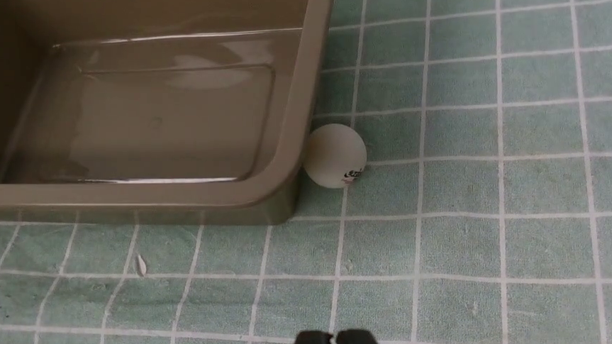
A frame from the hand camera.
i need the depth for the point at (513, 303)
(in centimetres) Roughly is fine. Around 35 centimetres
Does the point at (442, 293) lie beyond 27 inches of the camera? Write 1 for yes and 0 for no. 0
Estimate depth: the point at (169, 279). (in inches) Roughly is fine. Around 16 inches
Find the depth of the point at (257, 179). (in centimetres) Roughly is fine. Around 33 centimetres
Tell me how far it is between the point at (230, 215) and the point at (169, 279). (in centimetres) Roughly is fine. Around 6 centimetres
